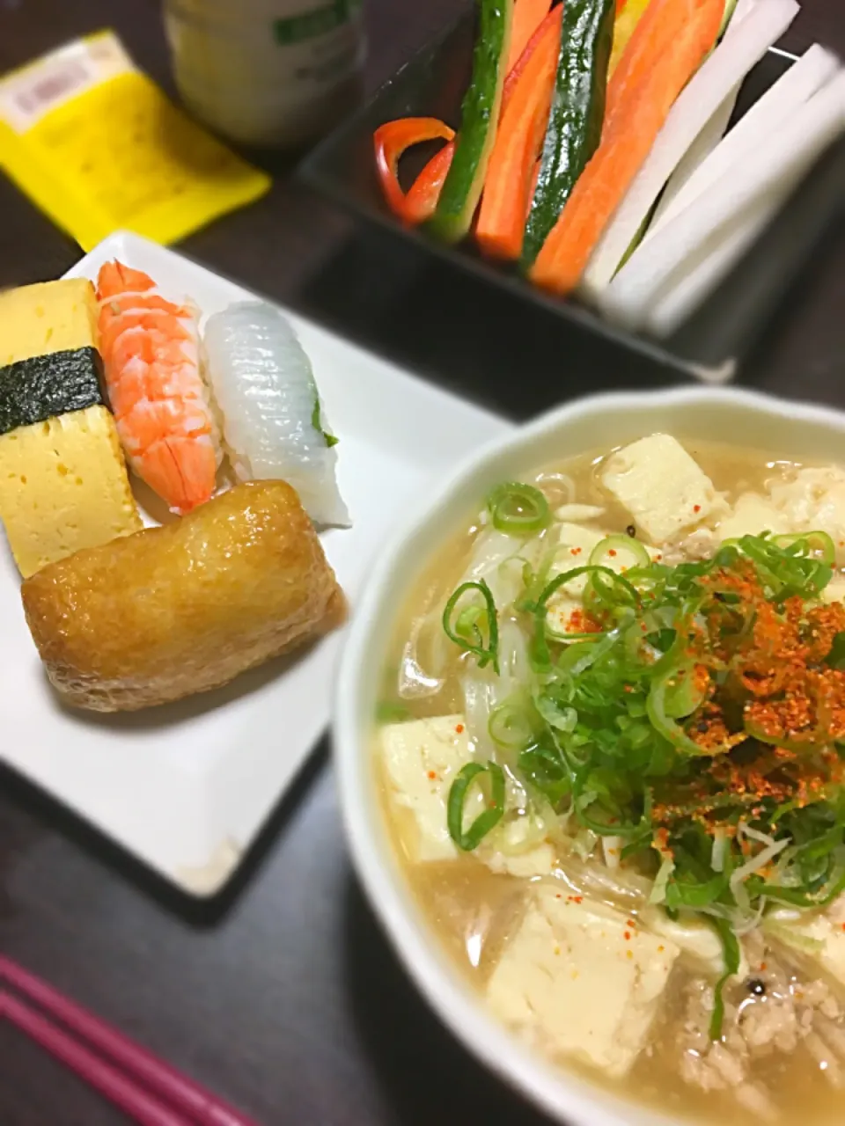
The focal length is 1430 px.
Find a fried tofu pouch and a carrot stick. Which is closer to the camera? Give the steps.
Fried tofu pouch: at (184, 603), depth ≈ 35.2 cm
Carrot stick: at (518, 149), depth ≈ 42.8 cm
Comparison: 35.2 < 42.8
Closer: fried tofu pouch
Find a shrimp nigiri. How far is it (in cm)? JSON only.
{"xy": [157, 387], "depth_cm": 39.1}
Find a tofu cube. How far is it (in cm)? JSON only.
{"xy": [582, 982], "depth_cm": 28.6}
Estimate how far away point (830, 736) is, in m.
0.280
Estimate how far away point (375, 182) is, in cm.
41.2
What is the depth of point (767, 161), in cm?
41.1
